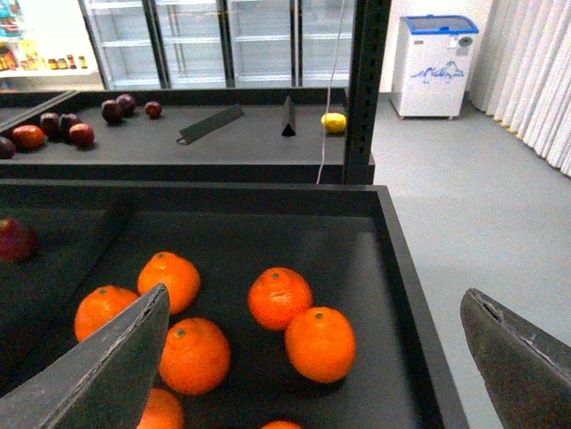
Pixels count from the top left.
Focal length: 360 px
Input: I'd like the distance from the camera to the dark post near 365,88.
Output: Approximately 27.9 inches.
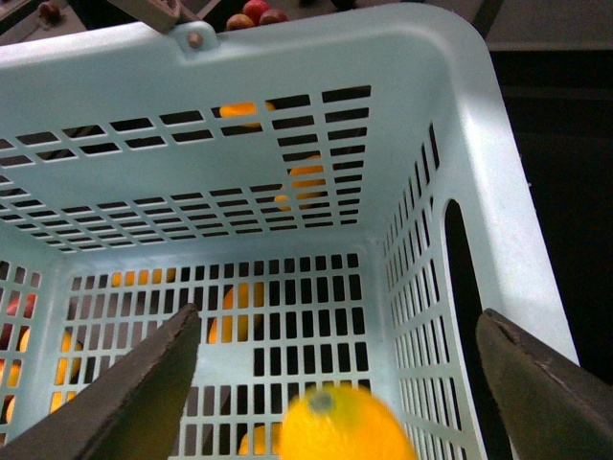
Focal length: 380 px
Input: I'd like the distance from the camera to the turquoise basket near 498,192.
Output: Approximately 5.4 inches.
